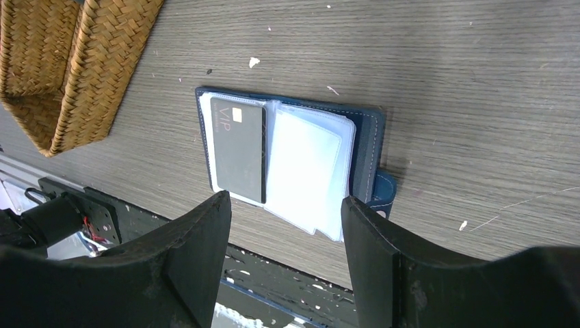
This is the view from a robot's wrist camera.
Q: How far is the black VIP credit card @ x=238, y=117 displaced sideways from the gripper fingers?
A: left by 3.9cm
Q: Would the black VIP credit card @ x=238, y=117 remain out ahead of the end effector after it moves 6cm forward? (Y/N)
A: Y
